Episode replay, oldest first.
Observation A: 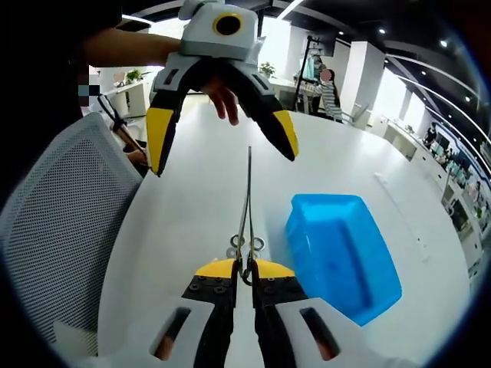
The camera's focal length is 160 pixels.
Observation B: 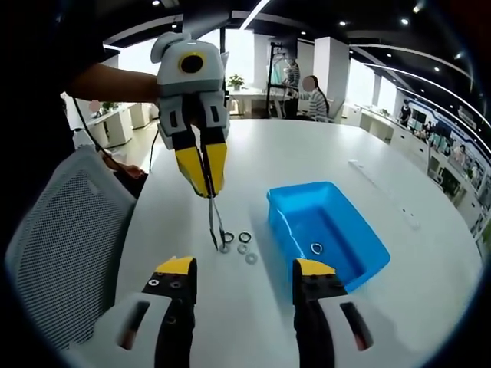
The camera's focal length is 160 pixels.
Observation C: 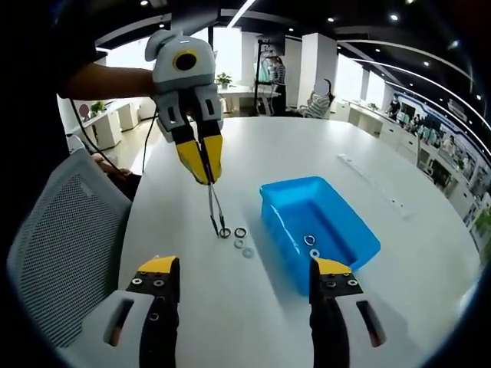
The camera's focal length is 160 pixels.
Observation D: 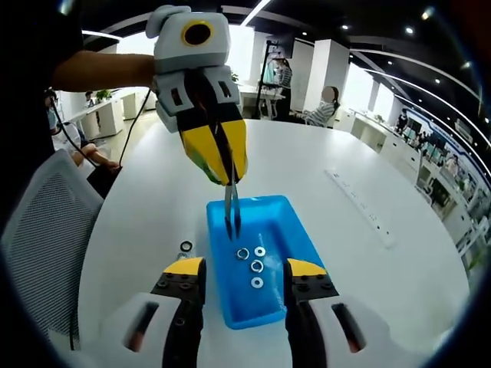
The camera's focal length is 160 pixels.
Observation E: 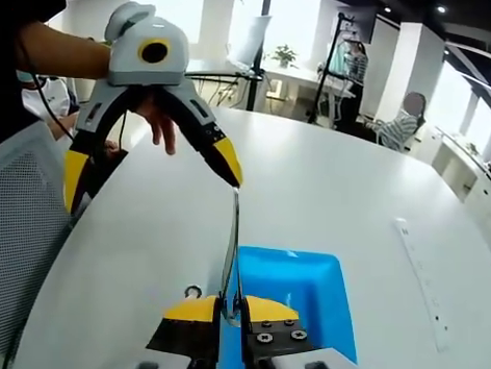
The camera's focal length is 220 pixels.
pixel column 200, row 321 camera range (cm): 7.5
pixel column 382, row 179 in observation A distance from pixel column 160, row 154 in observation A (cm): 53.0
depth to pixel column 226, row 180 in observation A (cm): 27.7
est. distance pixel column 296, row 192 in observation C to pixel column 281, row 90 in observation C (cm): 242.3
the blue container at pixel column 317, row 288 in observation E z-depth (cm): 23.8
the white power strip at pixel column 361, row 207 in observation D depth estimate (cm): 32.7
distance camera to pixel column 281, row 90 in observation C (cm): 212.7
